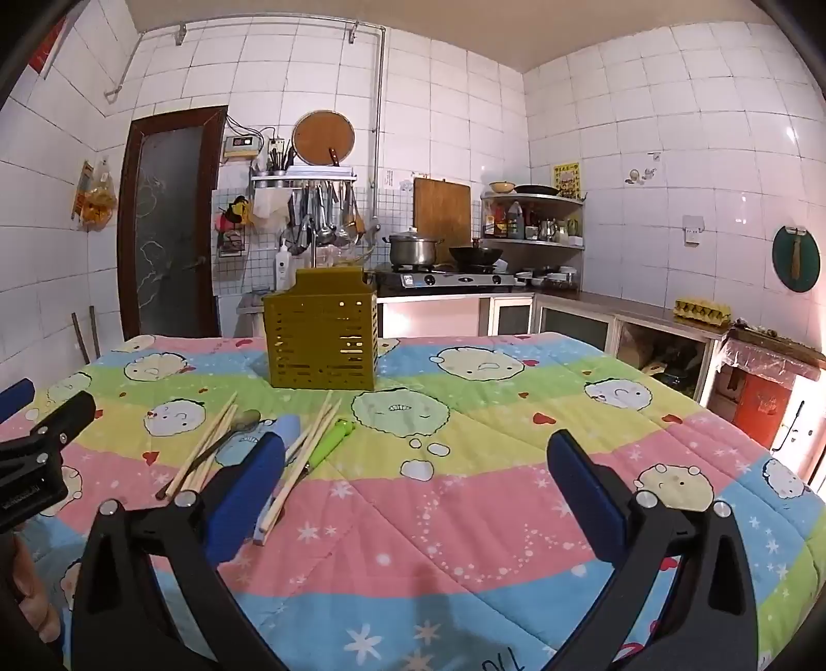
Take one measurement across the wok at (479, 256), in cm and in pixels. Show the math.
Real span ≈ 27.7 cm
Edges: (452, 256), (500, 256)
Apparent span = 500 − 452 = 48 px
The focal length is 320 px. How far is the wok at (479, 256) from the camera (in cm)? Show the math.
Distance from the camera = focal length × real span ÷ apparent span = 320 × 27.7 ÷ 48 = 184.7 cm
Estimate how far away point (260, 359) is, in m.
0.508
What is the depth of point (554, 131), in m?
1.924
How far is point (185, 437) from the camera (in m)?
0.271
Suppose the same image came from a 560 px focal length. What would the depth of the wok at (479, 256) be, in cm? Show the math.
Distance from the camera = focal length × real span ÷ apparent span = 560 × 27.7 ÷ 48 = 323.2 cm
